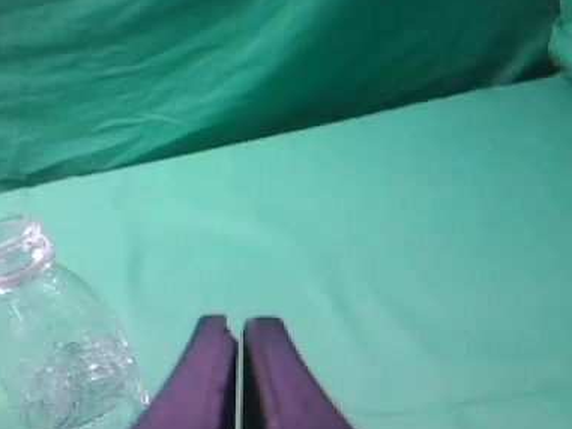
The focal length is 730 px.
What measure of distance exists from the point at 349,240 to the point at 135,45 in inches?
11.92

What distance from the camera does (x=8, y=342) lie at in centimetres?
30.0

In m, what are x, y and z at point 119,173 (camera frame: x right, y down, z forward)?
(-0.164, -0.040, 0.716)

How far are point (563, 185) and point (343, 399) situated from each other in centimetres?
21.6

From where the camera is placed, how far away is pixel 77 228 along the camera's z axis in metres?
0.65

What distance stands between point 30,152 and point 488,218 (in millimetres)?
475

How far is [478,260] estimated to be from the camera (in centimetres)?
47.0

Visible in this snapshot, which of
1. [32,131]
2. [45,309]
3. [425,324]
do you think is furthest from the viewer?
[32,131]

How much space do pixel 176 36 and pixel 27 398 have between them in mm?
442

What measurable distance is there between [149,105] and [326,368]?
0.38 meters

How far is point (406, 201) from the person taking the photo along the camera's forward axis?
21.33 inches

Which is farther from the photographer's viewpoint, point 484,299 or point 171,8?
point 171,8

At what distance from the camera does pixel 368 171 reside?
0.59 metres

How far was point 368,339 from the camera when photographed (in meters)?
0.44

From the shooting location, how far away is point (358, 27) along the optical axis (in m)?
0.66

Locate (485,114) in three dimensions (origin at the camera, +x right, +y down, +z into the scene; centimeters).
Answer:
(16.2, -8.2, 60.9)

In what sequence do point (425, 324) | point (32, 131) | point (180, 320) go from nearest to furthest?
point (425, 324) < point (180, 320) < point (32, 131)

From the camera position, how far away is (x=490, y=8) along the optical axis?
645 millimetres

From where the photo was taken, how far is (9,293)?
0.29 meters

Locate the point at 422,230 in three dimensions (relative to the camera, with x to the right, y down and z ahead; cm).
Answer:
(9.2, 1.0, 50.9)

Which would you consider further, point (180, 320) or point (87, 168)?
point (87, 168)

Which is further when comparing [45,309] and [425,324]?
[425,324]

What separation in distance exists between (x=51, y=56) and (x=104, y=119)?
0.263 feet
